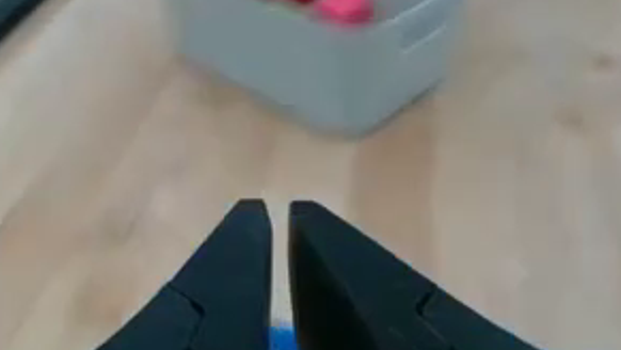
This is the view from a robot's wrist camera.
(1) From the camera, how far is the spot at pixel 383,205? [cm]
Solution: roughly 40.6 cm
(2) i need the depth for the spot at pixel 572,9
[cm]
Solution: roughly 59.7 cm
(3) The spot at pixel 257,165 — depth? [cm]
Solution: roughly 42.9 cm
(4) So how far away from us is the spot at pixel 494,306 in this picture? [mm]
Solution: roughly 354 mm
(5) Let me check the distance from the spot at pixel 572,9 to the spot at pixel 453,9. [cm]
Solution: roughly 18.8 cm
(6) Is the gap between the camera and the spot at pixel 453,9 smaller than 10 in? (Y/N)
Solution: N
